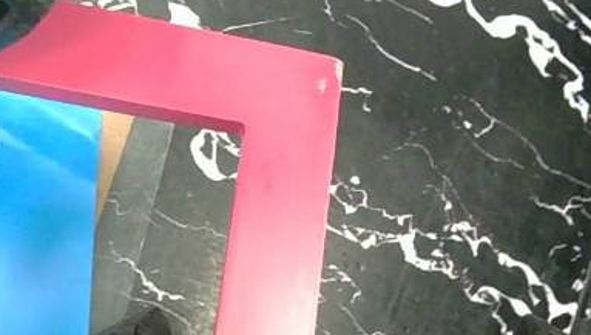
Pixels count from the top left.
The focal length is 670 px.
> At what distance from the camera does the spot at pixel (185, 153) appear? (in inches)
10.8 in
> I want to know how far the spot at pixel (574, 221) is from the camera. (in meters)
0.351 m
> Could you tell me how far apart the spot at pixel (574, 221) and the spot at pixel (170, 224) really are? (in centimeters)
21.8 cm
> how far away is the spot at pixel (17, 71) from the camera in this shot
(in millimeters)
143 mm
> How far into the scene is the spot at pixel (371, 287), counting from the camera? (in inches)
11.6 in
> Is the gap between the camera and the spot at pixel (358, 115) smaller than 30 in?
yes
